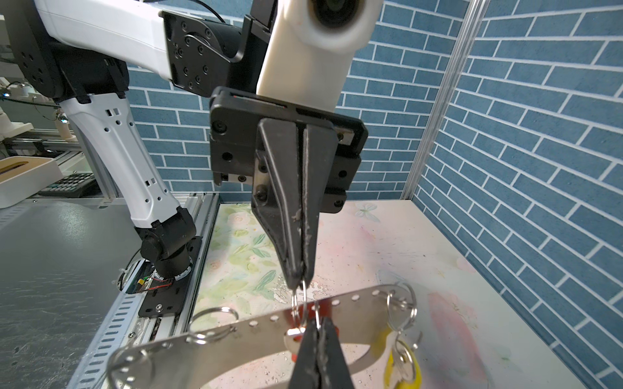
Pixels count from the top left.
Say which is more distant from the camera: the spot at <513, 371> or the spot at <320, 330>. The spot at <513, 371>.
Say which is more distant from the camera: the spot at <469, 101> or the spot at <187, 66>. The spot at <469, 101>.
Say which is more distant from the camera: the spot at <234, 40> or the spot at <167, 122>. The spot at <167, 122>.
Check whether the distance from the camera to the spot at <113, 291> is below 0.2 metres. Nope.
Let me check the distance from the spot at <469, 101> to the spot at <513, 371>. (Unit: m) About 0.63 metres.
